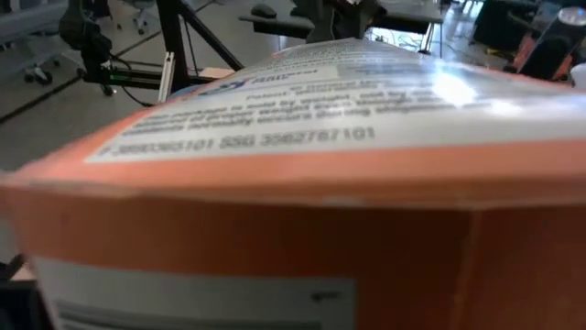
Operator: Give an estimate of the distance between pixel <182, 48> and pixel <499, 49>.
1) 4765 mm
2) 7240 mm
Robot: 1)
Operator: So which is further, pixel <190, 16> or pixel <75, 188>?
1) pixel <190, 16>
2) pixel <75, 188>
Robot: 1)
Operator: State how much farther from the camera pixel <499, 49> is than pixel <82, 194>.
1) 2032 mm
2) 4028 mm
3) 2861 mm
4) 5672 mm
Robot: 2)
